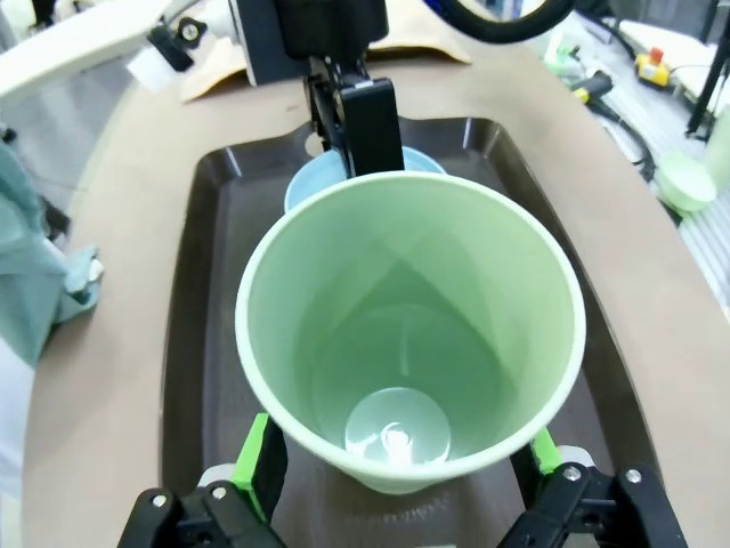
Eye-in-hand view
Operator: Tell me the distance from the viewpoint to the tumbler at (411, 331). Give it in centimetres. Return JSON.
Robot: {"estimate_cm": 16.7}
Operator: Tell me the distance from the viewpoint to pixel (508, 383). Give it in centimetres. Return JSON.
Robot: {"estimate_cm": 13.0}
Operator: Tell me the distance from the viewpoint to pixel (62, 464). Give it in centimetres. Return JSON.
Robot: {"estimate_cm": 21.9}
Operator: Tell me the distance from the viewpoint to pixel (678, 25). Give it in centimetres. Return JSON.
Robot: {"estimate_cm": 214.6}
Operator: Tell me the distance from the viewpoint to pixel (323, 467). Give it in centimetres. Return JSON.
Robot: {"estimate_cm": 22.2}
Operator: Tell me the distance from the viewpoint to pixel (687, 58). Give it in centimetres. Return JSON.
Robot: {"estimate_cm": 73.9}
